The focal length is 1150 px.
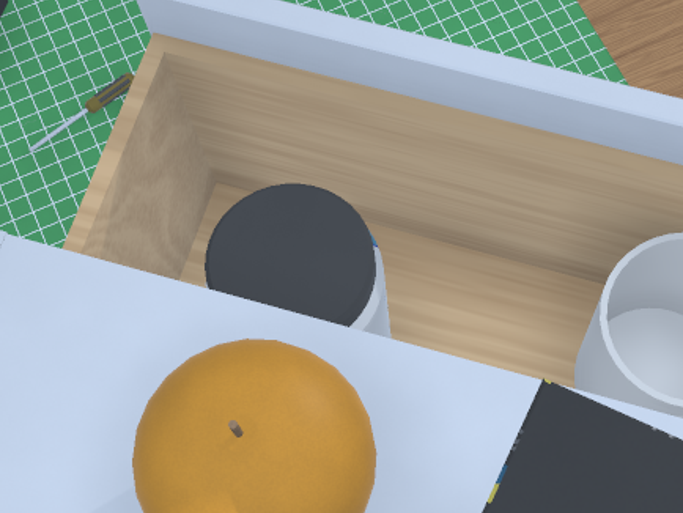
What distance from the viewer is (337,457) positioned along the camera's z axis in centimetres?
33.5

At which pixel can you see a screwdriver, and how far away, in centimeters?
(95, 103), 84.3 centimeters

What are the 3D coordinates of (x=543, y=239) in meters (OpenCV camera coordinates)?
(0.099, -0.008, 0.560)

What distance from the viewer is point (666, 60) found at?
1.697 meters

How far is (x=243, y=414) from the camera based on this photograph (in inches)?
13.07

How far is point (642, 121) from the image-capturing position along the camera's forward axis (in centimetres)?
45.0

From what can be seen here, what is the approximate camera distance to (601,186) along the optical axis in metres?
0.491

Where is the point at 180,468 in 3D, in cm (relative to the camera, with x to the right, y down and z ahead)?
(-4.6, 6.1, 33.1)

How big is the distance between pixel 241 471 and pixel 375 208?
28.0 cm

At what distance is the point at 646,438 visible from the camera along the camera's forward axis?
0.682 feet

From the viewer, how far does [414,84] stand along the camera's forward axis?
1.575 ft

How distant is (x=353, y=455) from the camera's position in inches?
13.40
